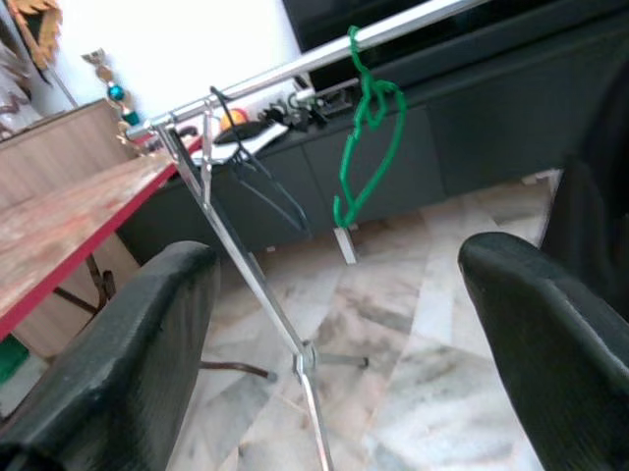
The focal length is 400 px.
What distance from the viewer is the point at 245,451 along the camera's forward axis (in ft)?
3.385

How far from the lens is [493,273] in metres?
0.086

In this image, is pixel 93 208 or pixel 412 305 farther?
pixel 412 305

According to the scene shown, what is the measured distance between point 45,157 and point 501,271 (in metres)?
1.512

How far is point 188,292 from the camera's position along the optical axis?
0.265 feet

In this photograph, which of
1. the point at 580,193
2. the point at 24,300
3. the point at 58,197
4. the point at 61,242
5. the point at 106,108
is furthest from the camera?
the point at 106,108

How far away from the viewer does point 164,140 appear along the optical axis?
59.6 centimetres

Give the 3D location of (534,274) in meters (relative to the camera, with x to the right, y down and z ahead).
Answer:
(0.040, 0.007, 0.074)

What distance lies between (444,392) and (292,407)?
0.406 metres

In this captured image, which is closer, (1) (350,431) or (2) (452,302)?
(1) (350,431)

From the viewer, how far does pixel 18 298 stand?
488 mm

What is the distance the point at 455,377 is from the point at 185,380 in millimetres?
1033

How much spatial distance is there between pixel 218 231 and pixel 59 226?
0.324 m

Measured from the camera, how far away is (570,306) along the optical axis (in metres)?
0.066

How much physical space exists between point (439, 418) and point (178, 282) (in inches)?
38.84

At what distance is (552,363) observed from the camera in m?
0.069

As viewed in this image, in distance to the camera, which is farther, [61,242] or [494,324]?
[61,242]

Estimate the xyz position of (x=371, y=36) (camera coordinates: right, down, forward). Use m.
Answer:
(0.062, -0.229, 0.457)

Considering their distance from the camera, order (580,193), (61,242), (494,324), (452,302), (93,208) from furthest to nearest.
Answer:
1. (452,302)
2. (93,208)
3. (61,242)
4. (580,193)
5. (494,324)

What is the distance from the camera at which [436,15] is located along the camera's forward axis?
43.9 cm

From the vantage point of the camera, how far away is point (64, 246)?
625 mm

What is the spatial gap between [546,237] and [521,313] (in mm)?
395

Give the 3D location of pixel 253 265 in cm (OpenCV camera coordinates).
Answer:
(-11.4, 5.0, 71.5)
